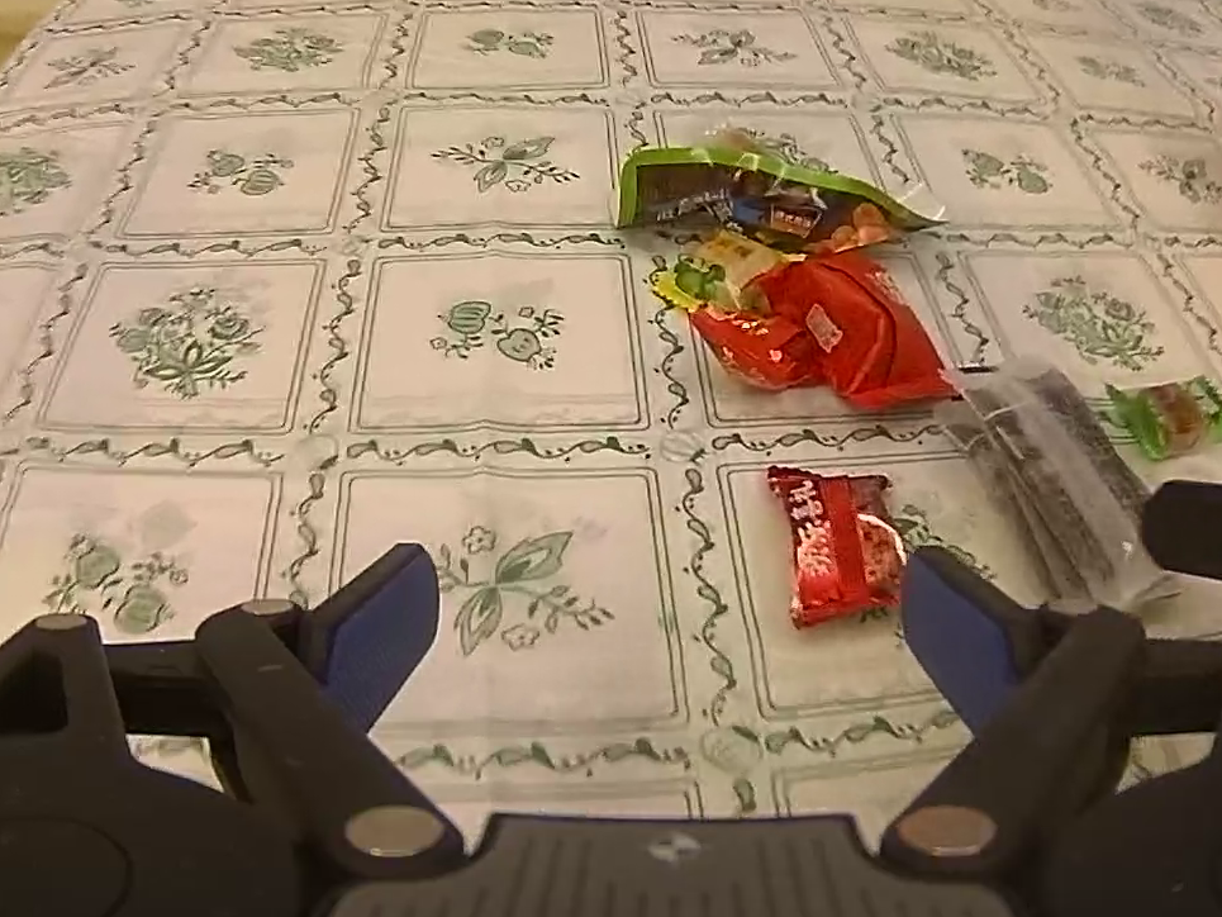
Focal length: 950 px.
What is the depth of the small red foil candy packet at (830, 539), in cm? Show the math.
True size ≈ 2.6 cm
Edges: (792, 546), (895, 528)
Apparent size = √((895 - 792)² + (546 - 528)²) = 105 px
Depth = focal length · true size / apparent size = 950 · 2.6 / 105 = 23.5 cm
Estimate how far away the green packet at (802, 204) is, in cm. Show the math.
True size ≈ 10.5 cm
Edges: (621, 177), (934, 225)
Apparent size = √((934 - 621)² + (225 - 177)²) = 317 px
Depth = focal length · true size / apparent size = 950 · 10.5 / 317 = 31.5 cm
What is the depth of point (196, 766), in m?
0.177
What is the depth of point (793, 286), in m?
0.278
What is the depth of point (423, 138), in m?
0.350
